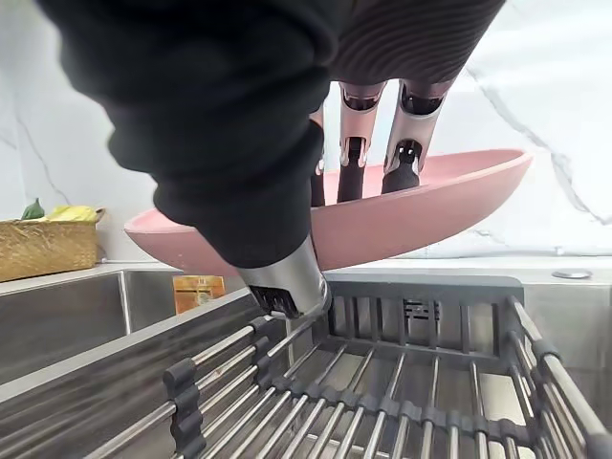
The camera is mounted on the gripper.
**Question:** Estimate the camera's range to the point at (379,70).
**Answer:** 7.8 centimeters

**Question:** What is the depth value of the point at (532,79)?
**Answer:** 35.1 centimeters

**Question:** Looking at this photo, is the point at (395,223) or the point at (56,432) farther from where the picture was taken?
**Answer:** the point at (56,432)

**Question:** Distance from camera: which is greater, the point at (301,241) or the point at (502,71)?
**Answer:** the point at (502,71)

**Question:** Guess how far the point at (260,272) is from the lens.
**Answer:** 8.5 centimeters

**Question:** Judging from the image, how far is the point at (56,432) from the point at (395,223)?
**Answer:** 17.8 centimeters

**Question:** The point at (301,241) and the point at (379,70): distance?
**Answer:** 5.0 centimeters

